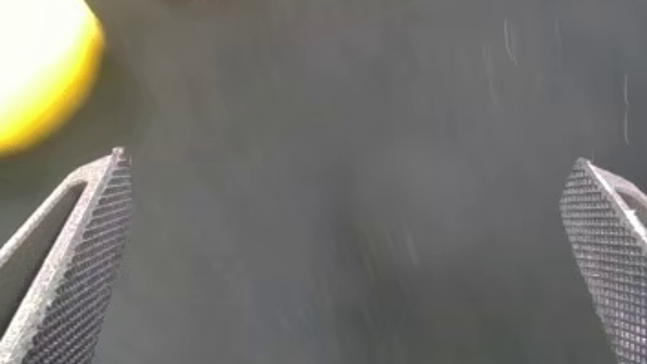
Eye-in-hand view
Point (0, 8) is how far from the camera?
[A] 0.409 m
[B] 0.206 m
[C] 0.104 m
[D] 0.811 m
B
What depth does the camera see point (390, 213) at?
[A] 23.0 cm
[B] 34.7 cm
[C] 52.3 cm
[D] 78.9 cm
A
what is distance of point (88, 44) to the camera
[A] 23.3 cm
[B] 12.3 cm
A
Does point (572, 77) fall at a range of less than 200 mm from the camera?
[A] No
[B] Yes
A
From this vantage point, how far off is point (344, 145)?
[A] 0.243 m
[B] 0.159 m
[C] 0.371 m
A
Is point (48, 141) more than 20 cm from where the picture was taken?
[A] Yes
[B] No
A
